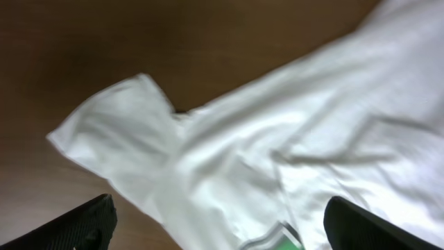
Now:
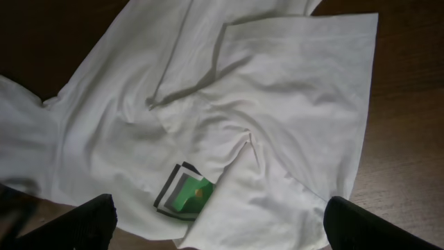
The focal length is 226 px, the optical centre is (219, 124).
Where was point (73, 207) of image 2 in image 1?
[155, 222]
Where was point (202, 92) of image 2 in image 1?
[334, 167]
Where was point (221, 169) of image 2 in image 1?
[320, 244]
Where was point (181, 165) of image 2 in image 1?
[284, 225]
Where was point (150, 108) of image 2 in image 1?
[275, 160]
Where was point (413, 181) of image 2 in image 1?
out of view
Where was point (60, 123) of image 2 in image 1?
[182, 139]
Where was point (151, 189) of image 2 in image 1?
[243, 236]
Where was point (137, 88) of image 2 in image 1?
[272, 138]
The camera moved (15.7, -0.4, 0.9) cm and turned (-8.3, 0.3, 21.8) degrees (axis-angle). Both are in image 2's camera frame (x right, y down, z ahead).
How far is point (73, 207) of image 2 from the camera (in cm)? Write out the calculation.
Same point in image 1: (155, 222)
Lens distortion: small
Corrected for the turn = (155, 222) rotated by (8.3, -0.3, -21.8) degrees = (190, 202)
Shift in x = 190 - 73 = 117 px
Pixels from centre = 190 - 219 = -29 px
Depth = (focal length × move right - pixels from centre × move ahead) / shift = (226 × 15.7 - (-29) × 0.9) / 117 = (3548.2 - (-26.1)) / 117 = 3574.3 / 117 = 30.5 cm
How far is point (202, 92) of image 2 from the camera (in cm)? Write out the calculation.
Same point in image 1: (334, 167)
Lens distortion: small
Corrected for the turn = (334, 167) rotated by (8.3, -0.3, -21.8) degrees = (334, 89)
Shift in x = 334 - 202 = 132 px
Pixels from centre = 334 - 219 = 115 px
Depth = (focal length × move right - pixels from centre × move ahead) / shift = (226 × 15.7 - 115 × 0.9) / 132 = (3548.2 - 103.5) / 132 = 3444.7 / 132 = 26.1 cm
